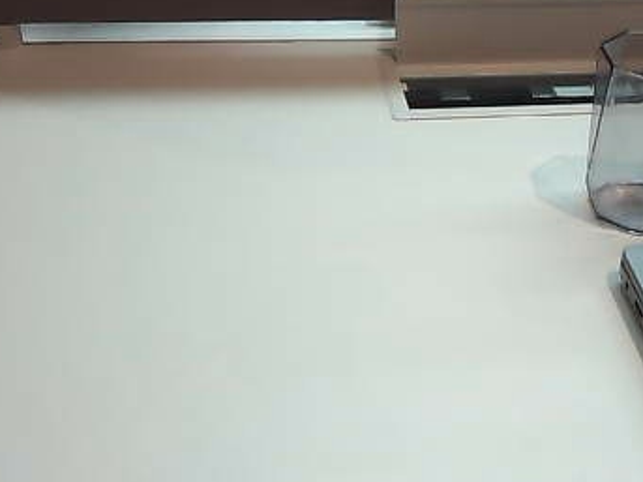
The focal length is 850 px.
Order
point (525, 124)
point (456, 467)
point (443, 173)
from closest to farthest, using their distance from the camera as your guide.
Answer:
point (456, 467) → point (443, 173) → point (525, 124)

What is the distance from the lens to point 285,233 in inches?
19.97

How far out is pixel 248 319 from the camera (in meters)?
0.445

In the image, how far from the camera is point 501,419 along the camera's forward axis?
37.9 cm

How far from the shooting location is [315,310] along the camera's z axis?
0.448 meters

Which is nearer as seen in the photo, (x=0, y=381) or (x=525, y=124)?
(x=0, y=381)

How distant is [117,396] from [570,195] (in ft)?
0.990

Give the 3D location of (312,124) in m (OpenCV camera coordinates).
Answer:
(-0.006, -0.084, 0.621)

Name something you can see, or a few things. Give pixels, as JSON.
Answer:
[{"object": "raised white lid", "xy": [600, 32]}]

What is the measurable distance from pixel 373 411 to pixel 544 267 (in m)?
0.148

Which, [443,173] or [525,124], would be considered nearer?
[443,173]

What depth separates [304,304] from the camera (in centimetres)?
45.3

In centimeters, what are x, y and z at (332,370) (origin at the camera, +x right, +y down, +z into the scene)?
(0.5, 6.2, 41.1)

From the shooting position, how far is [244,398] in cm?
39.8

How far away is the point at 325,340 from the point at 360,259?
0.231ft

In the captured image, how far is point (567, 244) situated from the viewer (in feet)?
1.606

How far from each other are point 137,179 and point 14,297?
125mm

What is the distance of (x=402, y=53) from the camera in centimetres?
70.8
